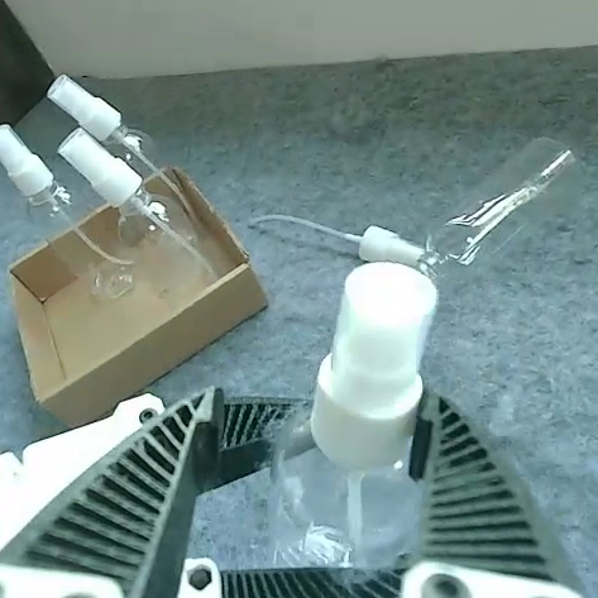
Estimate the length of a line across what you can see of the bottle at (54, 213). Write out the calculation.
Real size ≈ 3.0 cm
Endpoints: (39, 228), (72, 198)
Size in the image = √((72 - 39)² + (228 - 198)²) = 45 px
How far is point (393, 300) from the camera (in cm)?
10.2
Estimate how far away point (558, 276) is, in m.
0.316
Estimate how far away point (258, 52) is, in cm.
55.9
